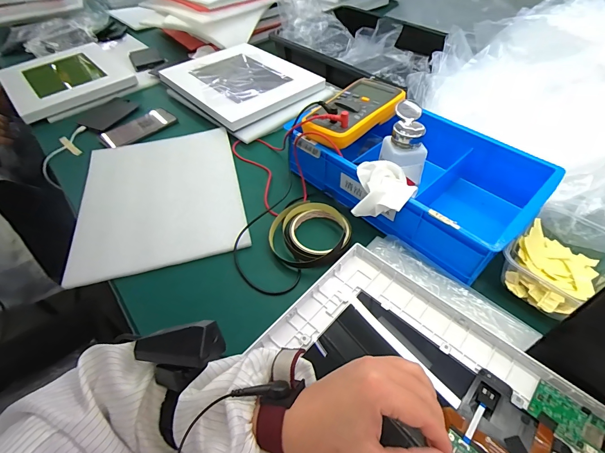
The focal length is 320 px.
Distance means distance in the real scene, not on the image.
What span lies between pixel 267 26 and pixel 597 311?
93.1cm

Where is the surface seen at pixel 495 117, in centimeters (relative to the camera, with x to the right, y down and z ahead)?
(34.0, -19.2, 56.6)

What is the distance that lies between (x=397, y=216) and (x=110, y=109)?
65.2 centimetres

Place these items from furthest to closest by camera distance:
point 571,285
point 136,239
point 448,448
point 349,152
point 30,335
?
point 30,335 > point 349,152 > point 136,239 > point 571,285 > point 448,448

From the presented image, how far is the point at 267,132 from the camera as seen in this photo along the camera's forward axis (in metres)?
0.644

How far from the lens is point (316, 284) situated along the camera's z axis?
39.2 cm

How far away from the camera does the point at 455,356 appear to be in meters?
0.341

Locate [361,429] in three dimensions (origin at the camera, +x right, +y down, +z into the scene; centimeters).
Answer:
(3.5, 12.1, 19.2)

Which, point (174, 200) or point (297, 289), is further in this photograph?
point (174, 200)

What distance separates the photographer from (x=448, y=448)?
19.7cm

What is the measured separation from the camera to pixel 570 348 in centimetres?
30.0

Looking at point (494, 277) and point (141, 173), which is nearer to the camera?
point (494, 277)

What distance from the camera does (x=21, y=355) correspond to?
71.6 centimetres

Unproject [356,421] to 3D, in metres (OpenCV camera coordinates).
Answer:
(0.032, 0.117, 0.193)

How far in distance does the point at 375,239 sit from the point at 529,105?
0.390 m

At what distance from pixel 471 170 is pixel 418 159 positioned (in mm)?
141

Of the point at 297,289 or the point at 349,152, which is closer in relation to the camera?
the point at 297,289

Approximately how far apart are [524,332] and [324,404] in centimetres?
26.5

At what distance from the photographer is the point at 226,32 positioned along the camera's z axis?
2.719 feet

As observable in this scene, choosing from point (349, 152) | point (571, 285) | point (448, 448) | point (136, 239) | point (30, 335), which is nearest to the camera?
point (448, 448)

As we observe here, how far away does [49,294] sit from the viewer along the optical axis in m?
0.855

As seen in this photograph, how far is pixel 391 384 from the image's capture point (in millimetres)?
204

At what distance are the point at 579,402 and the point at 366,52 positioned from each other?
709 millimetres
